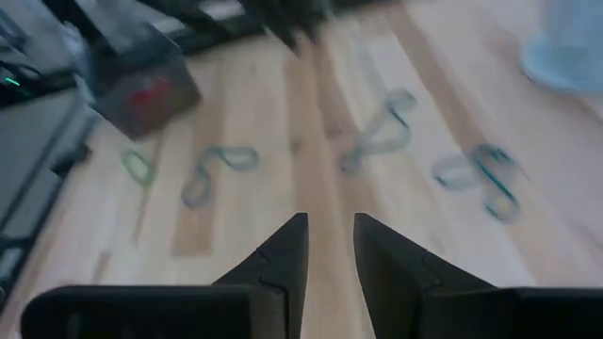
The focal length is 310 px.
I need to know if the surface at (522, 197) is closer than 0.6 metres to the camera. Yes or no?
Yes
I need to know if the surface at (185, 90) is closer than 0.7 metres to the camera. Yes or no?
Yes
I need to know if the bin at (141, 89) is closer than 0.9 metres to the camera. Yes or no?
Yes
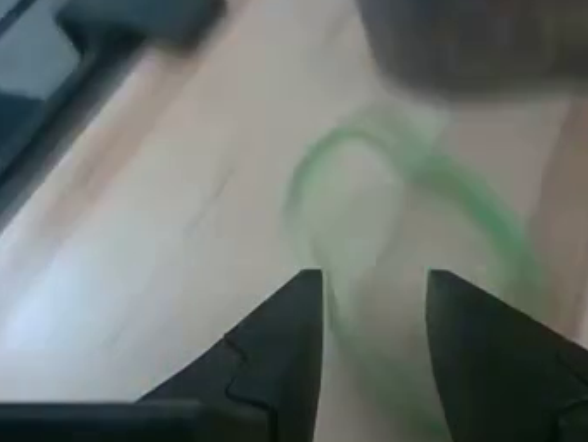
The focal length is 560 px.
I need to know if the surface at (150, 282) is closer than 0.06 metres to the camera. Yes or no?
No
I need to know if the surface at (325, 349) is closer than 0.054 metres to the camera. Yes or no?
No
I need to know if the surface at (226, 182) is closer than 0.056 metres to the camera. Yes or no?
No
